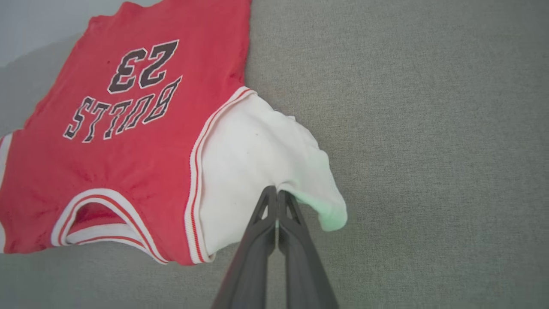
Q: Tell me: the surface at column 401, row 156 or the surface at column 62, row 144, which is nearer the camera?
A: the surface at column 401, row 156
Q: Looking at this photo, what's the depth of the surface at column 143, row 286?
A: around 0.220 m
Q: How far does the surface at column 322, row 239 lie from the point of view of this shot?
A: around 0.193 m
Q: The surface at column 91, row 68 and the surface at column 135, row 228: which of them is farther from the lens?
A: the surface at column 91, row 68
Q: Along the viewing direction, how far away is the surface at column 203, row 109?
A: around 0.212 m
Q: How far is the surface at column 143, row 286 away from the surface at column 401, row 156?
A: around 0.292 m
